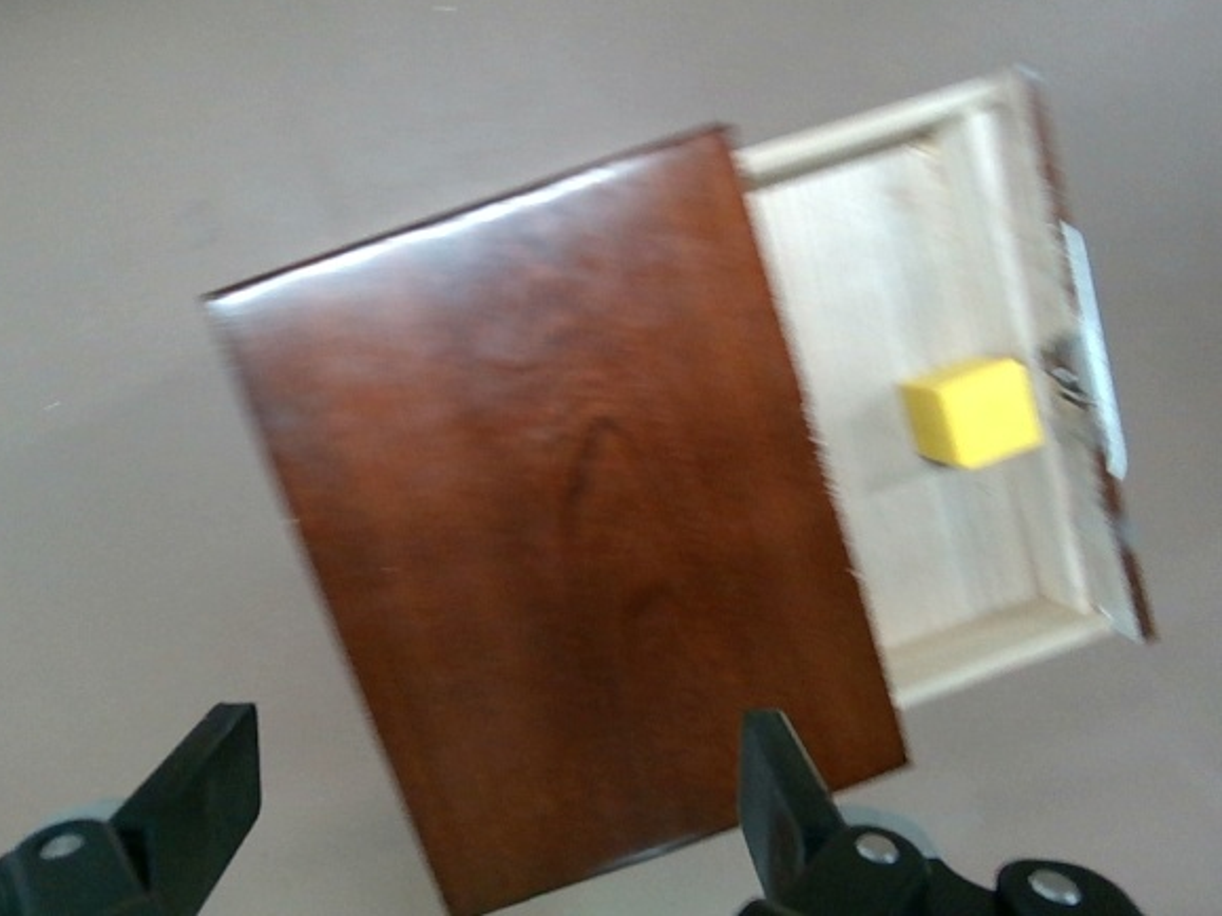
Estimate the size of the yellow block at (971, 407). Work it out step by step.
Actual size ≈ 5.8 cm
Endpoints: (960, 364), (987, 464)
Size in the image = √((987 - 960)² + (464 - 364)²) = 104 px
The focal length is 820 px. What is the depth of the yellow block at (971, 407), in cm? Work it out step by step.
Depth = focal length × actual size / size in the image = 820 × 5.8 / 104 = 45.7 cm
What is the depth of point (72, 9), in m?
0.55
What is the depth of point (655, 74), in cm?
57.4
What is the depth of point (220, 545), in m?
0.60
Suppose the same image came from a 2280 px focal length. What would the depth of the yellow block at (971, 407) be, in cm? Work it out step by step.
Depth = focal length × actual size / size in the image = 2280 × 5.8 / 104 = 127.2 cm
